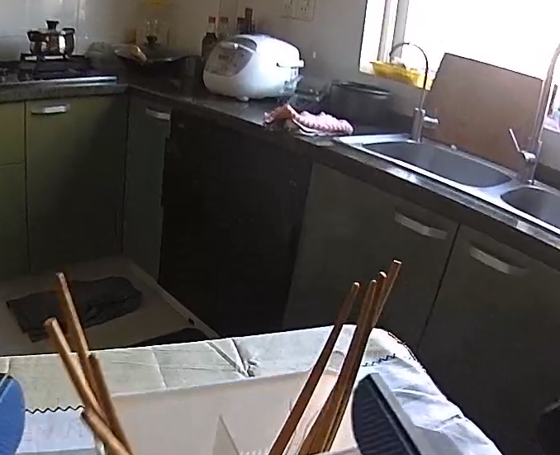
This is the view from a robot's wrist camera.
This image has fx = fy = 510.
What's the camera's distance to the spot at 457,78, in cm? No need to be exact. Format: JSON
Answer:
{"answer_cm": 144}
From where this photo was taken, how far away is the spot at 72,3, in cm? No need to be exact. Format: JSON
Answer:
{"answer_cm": 195}
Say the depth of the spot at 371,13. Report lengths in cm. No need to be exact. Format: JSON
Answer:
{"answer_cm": 165}
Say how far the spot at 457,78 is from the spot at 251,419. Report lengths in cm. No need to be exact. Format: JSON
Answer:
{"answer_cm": 141}
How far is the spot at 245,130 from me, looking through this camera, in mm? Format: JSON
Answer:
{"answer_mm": 1334}
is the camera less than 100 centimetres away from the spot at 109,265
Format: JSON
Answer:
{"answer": false}
